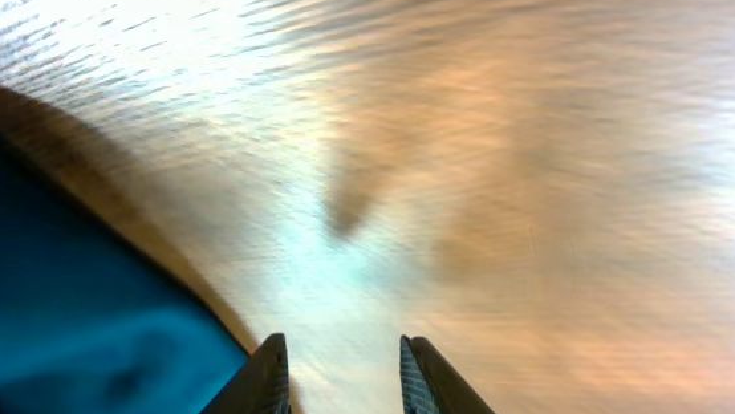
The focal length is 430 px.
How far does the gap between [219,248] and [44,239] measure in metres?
0.046

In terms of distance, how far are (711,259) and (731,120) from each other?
0.099ft

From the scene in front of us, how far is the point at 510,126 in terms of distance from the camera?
0.246ft

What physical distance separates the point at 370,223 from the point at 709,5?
0.218ft

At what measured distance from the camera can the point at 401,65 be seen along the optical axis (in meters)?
0.072

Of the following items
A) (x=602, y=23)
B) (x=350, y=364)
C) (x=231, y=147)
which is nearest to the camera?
(x=602, y=23)

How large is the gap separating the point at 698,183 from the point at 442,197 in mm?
43

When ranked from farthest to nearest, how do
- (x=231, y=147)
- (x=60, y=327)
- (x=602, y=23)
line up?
(x=60, y=327) > (x=231, y=147) > (x=602, y=23)

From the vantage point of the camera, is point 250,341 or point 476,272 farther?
point 250,341

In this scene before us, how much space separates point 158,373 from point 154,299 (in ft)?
0.104

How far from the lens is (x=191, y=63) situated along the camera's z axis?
8.0cm

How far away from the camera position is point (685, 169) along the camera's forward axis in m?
0.073

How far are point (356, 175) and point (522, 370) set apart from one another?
7.3 centimetres

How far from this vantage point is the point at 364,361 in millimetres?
132

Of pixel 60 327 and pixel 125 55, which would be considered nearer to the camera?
pixel 125 55

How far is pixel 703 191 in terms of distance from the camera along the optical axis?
0.075m

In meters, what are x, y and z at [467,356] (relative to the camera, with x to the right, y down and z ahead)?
(0.027, 0.041, 0.119)

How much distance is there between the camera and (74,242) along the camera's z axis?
11.4cm

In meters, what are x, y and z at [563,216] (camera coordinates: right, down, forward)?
(0.038, 0.002, 0.084)

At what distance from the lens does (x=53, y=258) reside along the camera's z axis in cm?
11.0

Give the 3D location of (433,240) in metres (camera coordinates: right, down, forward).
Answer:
(0.014, 0.007, 0.095)

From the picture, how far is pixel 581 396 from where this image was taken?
120 mm

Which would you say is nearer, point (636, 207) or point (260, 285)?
point (636, 207)
